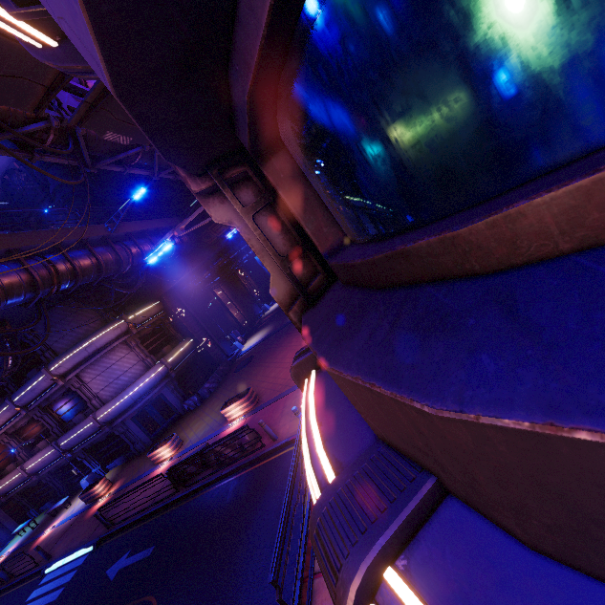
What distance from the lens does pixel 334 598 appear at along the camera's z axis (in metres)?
1.36

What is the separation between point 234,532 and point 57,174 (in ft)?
96.0

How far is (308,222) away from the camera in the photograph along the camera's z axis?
2660mm

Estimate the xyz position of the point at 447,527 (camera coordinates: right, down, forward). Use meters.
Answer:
(0.61, 0.94, 1.28)

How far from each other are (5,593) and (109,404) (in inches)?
433

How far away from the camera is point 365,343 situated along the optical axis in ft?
5.00

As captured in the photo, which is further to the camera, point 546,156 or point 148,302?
point 148,302

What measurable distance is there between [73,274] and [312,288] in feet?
50.7

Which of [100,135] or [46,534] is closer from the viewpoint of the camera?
[100,135]

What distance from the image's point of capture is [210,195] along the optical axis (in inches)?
132

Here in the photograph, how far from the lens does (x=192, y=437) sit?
19258 mm

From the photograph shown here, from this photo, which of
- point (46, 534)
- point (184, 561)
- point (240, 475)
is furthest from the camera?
point (46, 534)

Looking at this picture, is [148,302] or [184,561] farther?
[148,302]

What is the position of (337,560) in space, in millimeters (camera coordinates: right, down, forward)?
(161, 1179, 1392)

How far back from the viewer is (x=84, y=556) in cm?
1513

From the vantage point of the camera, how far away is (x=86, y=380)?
2258 cm

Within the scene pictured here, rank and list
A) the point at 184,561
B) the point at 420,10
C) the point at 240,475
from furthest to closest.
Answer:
the point at 240,475 > the point at 184,561 > the point at 420,10

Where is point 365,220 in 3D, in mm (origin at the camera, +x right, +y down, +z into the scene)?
(379, -494, 1843)

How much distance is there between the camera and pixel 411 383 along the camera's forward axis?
109 centimetres

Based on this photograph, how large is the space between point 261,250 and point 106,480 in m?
25.7

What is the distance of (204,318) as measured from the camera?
33.1 meters

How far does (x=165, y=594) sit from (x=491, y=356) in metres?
13.1

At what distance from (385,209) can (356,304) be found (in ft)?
1.99
